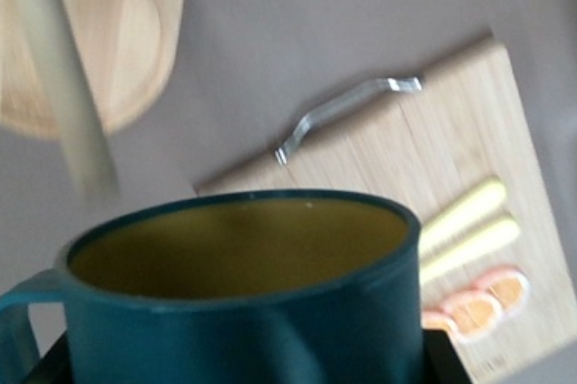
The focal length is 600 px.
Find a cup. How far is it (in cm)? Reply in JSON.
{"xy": [248, 349], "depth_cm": 9.6}
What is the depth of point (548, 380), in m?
0.61
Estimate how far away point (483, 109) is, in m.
0.43
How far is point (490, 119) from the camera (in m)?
0.44
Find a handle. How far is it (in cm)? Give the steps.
Position in the image: (350, 100)
Endpoints: (277, 149), (408, 77)
Span in pixels = √((408 - 277)² + (149 - 77)²) = 149 px
True span ≈ 10.5 cm
Depth = focal length · true span / span in pixels = 600 · 10.5 / 149 = 42.3 cm
